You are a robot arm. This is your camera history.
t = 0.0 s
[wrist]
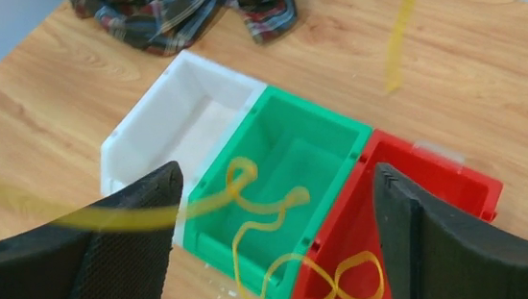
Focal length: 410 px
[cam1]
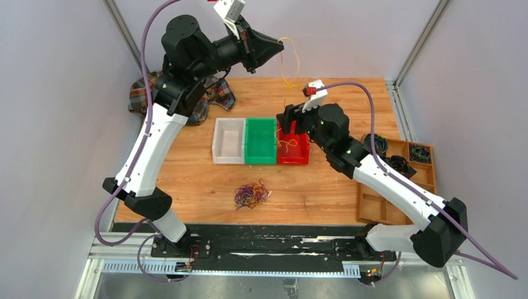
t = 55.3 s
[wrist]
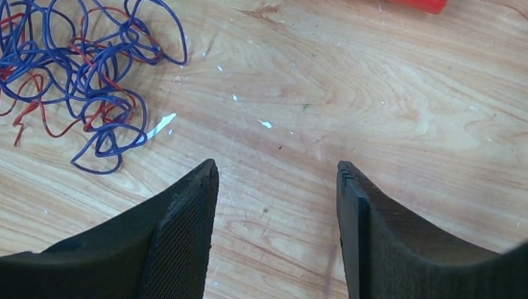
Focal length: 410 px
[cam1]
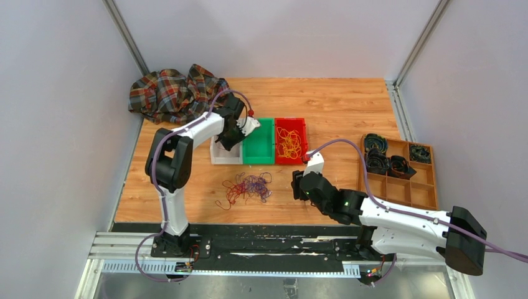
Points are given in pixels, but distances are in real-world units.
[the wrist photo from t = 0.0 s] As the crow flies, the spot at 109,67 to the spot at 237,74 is 25.5 cm.
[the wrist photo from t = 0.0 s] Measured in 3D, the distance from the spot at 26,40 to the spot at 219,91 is 38.4 cm.
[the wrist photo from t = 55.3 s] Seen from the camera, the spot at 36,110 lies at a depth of 27.9 cm.
